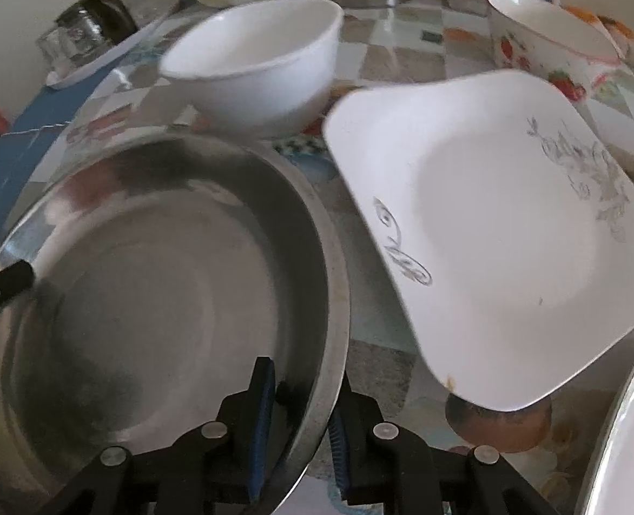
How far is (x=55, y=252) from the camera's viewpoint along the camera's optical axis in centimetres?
16.7

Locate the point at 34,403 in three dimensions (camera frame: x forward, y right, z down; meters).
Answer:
(0.124, -0.159, 0.080)

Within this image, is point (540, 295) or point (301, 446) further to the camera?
point (540, 295)

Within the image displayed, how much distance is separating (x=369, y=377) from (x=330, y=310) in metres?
0.04

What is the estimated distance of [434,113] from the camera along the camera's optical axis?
0.17m

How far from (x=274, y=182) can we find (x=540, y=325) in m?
0.13

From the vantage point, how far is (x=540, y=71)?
16.3 cm

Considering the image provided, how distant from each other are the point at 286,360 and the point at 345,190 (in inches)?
3.70

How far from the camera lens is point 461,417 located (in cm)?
11.5

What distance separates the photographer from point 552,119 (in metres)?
0.16

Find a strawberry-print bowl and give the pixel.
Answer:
[543, 39]

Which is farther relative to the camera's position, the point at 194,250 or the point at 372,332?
the point at 194,250

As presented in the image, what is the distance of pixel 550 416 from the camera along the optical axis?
10.8cm

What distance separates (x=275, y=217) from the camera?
144 mm

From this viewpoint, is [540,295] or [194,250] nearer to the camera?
[540,295]

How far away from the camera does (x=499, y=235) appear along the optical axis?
14.5 cm

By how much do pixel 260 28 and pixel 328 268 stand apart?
0.20 m

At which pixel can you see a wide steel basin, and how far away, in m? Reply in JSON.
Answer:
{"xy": [154, 304], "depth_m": 0.147}

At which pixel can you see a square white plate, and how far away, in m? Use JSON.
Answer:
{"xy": [506, 245], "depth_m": 0.142}

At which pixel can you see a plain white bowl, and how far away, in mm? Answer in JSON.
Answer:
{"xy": [257, 55], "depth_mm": 224}

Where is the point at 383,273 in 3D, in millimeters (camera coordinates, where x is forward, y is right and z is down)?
(150, 31, 7)
